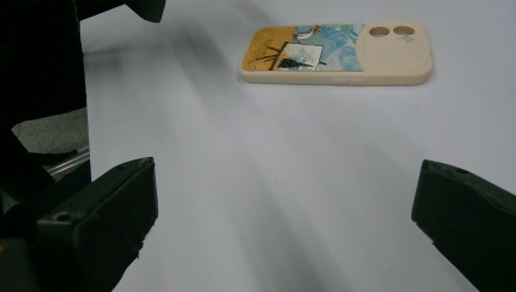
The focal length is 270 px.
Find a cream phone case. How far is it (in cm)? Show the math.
Location: (371, 52)
Opposite edges: (245, 53), (430, 53)
Size in the image = 430 - 245 = 185 px
Actual size ~ 16.4 cm
Distance = focal length * actual size / size in the image = 270 * 16.4 / 185 = 23.9 cm
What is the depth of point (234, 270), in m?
0.16
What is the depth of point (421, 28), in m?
0.24
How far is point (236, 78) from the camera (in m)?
0.27
